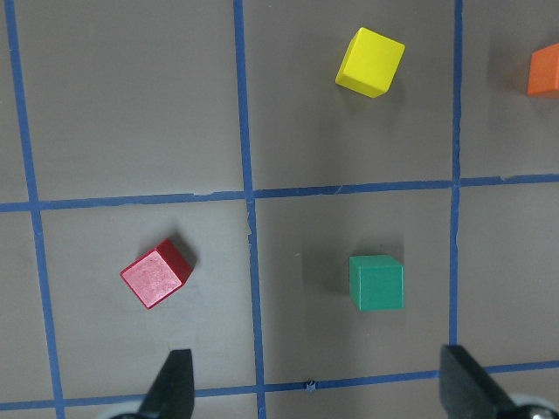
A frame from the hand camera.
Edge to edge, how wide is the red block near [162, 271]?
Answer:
~6.4 centimeters.
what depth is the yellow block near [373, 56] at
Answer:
~40.5 centimeters.
